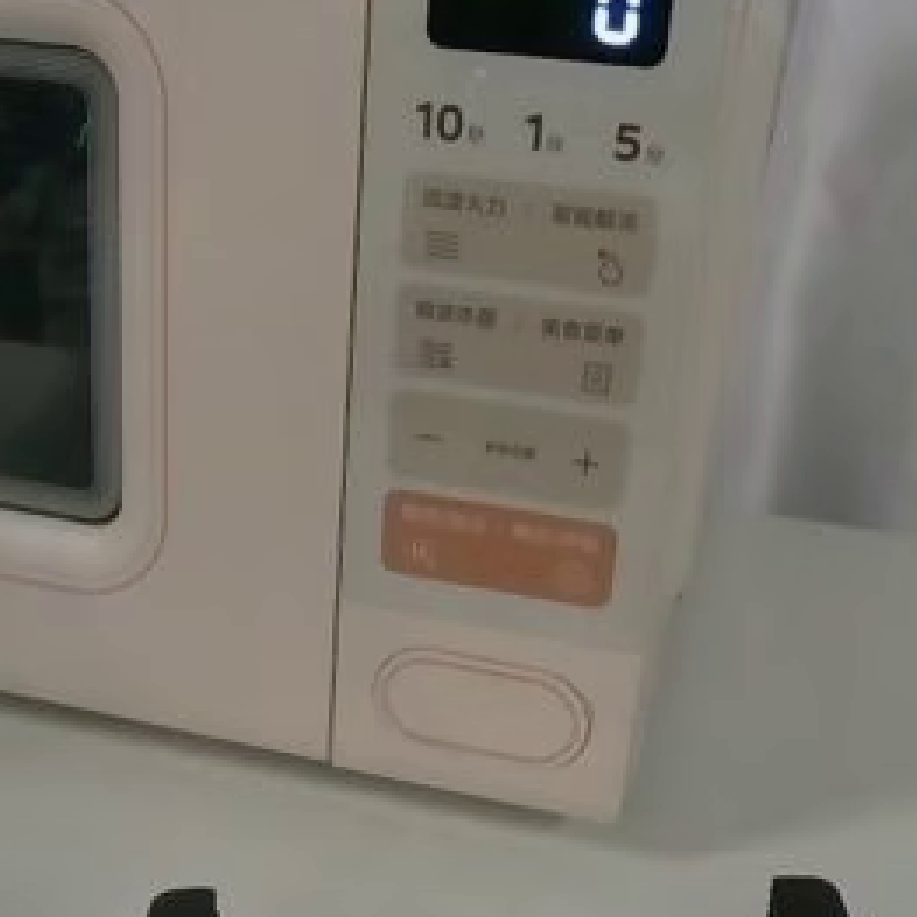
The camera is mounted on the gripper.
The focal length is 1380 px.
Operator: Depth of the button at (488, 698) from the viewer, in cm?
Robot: 36.4cm.
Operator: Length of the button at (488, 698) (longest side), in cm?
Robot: 5.8cm.
